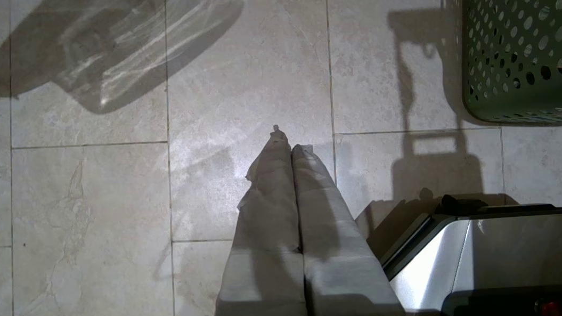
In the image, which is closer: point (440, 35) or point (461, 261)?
point (461, 261)

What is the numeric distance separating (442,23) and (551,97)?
0.964 ft

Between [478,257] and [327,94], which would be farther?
[327,94]

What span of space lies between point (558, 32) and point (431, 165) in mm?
294

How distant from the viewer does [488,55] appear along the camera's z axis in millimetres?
577

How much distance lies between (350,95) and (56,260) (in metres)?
0.656

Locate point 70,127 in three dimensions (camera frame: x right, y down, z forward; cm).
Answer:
(-41.6, -6.0, 64.9)

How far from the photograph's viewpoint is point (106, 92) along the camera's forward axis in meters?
0.656

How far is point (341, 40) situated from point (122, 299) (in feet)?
2.150

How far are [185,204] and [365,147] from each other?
1.185ft

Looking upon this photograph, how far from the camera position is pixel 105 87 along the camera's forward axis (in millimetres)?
656

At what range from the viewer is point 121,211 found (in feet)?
2.113

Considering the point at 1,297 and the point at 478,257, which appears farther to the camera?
the point at 1,297

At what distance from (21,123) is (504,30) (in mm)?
861

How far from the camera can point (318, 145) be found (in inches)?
26.31

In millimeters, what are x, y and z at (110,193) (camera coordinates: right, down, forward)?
(-334, 69, 645)

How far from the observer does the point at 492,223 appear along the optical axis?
1.398 ft

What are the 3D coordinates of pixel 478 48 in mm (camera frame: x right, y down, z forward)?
(335, -186, 614)

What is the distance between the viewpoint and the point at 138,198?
64.7cm

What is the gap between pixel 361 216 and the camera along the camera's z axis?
66.1cm

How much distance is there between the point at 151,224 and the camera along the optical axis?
0.645 metres
